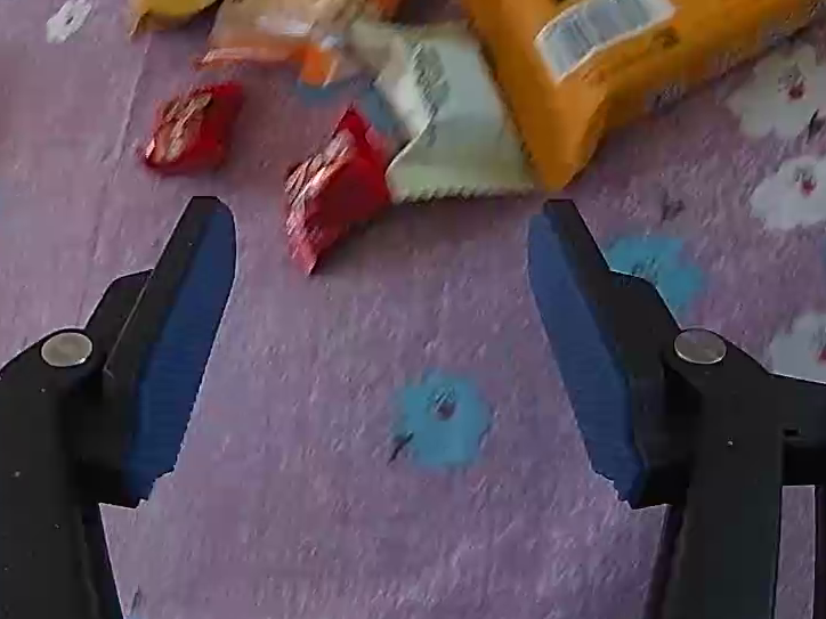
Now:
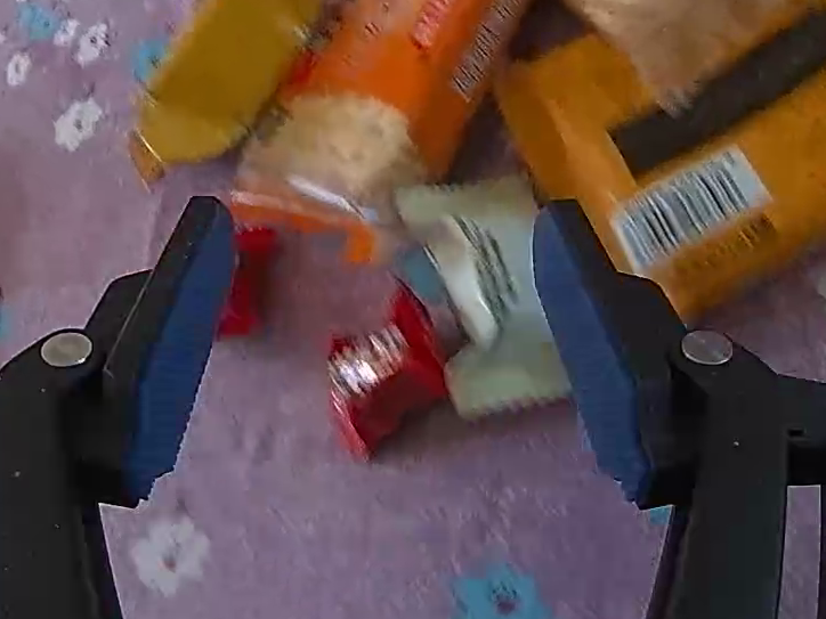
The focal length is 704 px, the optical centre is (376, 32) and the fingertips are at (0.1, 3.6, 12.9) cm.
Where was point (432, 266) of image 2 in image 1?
[378, 87]
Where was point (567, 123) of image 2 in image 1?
out of view
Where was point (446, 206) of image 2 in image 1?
[394, 34]
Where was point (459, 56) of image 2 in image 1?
out of view
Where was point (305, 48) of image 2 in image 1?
out of view
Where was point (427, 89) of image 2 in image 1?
out of view
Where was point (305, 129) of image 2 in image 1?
out of view
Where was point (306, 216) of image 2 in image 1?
[271, 57]
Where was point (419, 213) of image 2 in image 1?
[370, 39]
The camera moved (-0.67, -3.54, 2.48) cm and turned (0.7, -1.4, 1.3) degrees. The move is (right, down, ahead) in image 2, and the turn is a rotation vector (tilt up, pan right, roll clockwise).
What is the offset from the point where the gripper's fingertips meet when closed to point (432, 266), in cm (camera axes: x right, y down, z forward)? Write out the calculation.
In image 1: (378, 87)
Lens distortion: small
Without the rotation = (378, 87) rotated by (-0.7, 1.4, -1.3) degrees = (397, 95)
Parallax in y = 95 - 266 = -171 px
Pixels from centre = 95 - 32 = 63 px
Depth = (focal length × move down - pixels from centre × move ahead) / parallax = (704 × (-3.54) - 63 × 2.48) / (-171) = (-2492.16 - 156.24) / (-171) = -2648.4 / (-171) = 15.5 cm
Right of the camera ≈ 1.3 cm
Down from the camera ≈ 5.4 cm
From the fingertips = (right, down, depth) - fingertips = (1.3, 5.4, 15.5) - (0.1, 3.6, 12.9) = (1.2, 1.8, 2.6) cm
Is that point where the fingertips would close? no
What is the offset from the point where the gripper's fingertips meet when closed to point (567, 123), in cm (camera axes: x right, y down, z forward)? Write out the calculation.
In image 1: out of view, so can't triangulate
Depth ≈ 15.0 cm
Right of the camera = (x - centre x) × depth / focal length = (567 - 376) × 15.0 / 704 = 4.1 cm
Down from the camera = (y - centre y) × depth / focal length = (123 - 32) × 15.0 / 704 = 1.9 cm
From the fingertips = (right, down, depth) - fingertips = (4.1, 1.9, 15.0) - (0.1, 3.6, 12.9) = (4.0, -1.7, 2.1) cm
Is that point where the fingertips would close? no
